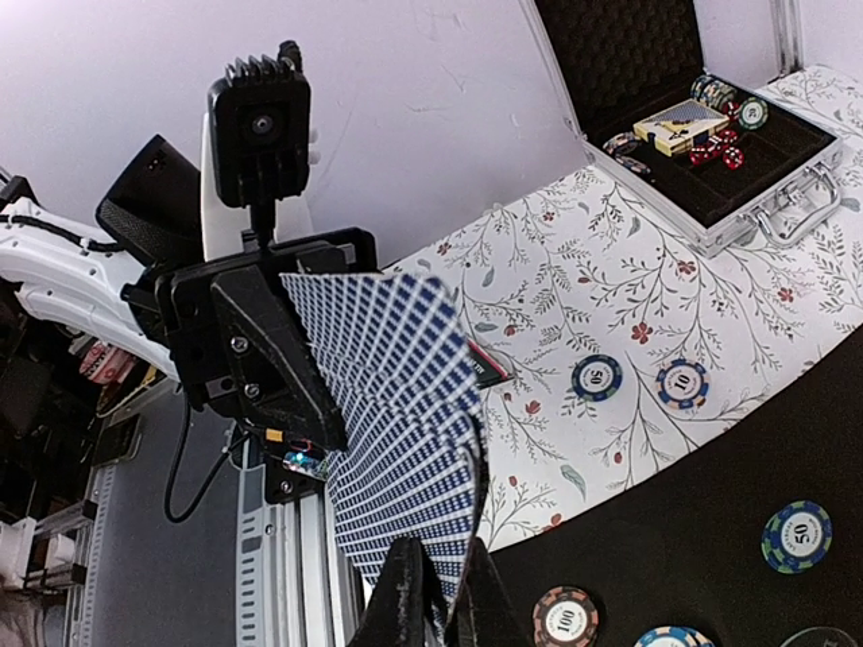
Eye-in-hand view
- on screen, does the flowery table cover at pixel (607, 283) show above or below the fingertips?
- above
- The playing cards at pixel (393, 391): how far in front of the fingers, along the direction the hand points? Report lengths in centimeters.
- approx. 1.3 centimeters
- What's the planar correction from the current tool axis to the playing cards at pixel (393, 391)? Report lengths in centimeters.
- 0.9 centimeters left / 3.6 centimeters up
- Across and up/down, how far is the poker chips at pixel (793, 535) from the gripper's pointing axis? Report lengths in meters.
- 0.202 meters right / 0.101 meters down
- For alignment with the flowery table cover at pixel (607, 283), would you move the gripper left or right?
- right
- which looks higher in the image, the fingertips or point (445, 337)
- point (445, 337)
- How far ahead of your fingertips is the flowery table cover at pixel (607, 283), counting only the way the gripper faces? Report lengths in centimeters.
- approx. 29.5 centimeters
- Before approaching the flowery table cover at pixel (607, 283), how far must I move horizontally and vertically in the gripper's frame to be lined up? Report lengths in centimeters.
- 15.1 centimeters right / 4.5 centimeters down
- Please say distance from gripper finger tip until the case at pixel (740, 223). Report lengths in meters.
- approx. 0.367 meters
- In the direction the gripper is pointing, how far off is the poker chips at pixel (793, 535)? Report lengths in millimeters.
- approx. 52 millimeters
